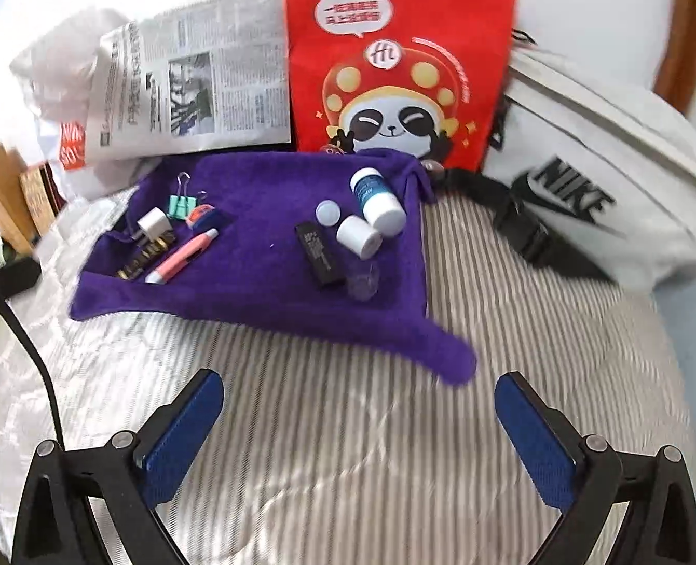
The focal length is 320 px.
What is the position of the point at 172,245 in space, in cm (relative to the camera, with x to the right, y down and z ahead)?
(-18.7, -3.9, 29.9)

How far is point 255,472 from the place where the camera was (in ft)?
0.600

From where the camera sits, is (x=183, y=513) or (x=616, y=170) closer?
(x=183, y=513)

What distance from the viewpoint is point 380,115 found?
1.021 feet

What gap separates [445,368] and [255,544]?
0.183 m

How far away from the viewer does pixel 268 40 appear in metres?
0.259

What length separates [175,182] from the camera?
36.0cm

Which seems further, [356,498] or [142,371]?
[142,371]

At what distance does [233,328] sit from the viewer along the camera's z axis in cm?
25.1

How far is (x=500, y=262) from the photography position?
0.962 ft

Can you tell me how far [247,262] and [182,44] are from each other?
0.277m

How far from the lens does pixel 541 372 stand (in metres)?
0.219

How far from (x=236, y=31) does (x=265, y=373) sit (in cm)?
34.5

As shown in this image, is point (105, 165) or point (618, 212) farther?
point (105, 165)

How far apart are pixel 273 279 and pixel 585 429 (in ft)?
0.983

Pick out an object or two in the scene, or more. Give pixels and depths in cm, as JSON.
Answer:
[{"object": "purple towel", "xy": [270, 286], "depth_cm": 27.1}, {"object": "blue-labelled bottle", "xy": [377, 198], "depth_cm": 29.0}]

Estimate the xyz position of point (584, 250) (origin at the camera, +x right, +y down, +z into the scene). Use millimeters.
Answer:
(255, -35, 275)

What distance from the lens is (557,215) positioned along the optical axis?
0.939 ft
